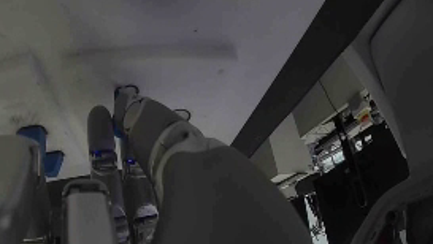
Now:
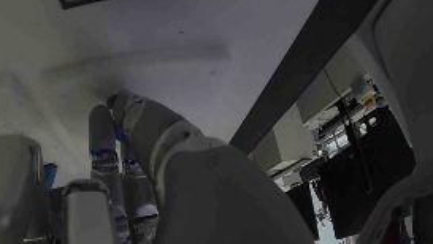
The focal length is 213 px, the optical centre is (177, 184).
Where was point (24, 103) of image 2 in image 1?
[41, 85]
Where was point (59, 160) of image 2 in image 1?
[67, 147]
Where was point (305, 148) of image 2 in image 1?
[301, 162]
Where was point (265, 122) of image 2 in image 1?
[265, 128]
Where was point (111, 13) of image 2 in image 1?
[134, 6]
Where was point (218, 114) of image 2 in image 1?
[221, 115]
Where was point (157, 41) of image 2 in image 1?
[173, 37]
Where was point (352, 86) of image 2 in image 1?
[349, 102]
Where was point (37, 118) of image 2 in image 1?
[51, 101]
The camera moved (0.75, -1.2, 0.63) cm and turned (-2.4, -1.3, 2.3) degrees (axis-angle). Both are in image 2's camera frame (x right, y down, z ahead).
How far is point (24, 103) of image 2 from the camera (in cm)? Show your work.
In image 1: (41, 85)
Lens distortion: too large to triangulate
Depth by eye ≈ 10.6 cm
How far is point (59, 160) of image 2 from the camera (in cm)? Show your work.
In image 1: (67, 147)
Lens distortion: too large to triangulate
Depth by eye ≈ 17.5 cm
